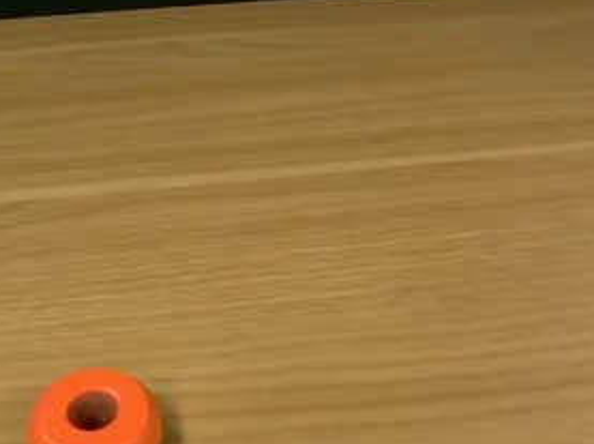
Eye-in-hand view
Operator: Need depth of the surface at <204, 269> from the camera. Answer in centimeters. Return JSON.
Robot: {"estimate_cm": 36.1}
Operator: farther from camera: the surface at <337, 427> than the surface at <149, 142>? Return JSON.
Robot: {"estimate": false}
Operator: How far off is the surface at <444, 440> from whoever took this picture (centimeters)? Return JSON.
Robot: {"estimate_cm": 29.4}
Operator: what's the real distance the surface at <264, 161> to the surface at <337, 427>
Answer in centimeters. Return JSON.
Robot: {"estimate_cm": 17.6}
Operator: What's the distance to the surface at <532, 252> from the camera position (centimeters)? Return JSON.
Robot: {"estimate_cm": 38.4}
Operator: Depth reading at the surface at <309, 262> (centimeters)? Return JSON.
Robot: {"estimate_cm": 36.9}
